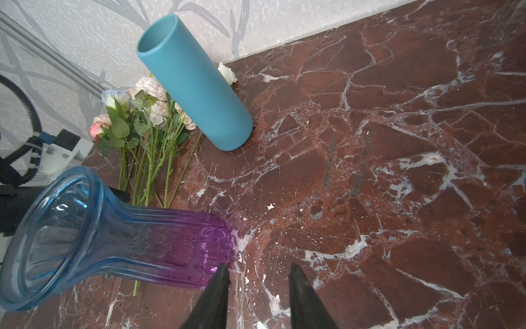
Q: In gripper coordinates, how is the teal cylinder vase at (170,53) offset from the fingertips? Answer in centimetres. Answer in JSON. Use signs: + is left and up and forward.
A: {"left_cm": 10.2, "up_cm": 10.1, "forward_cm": 20.2}
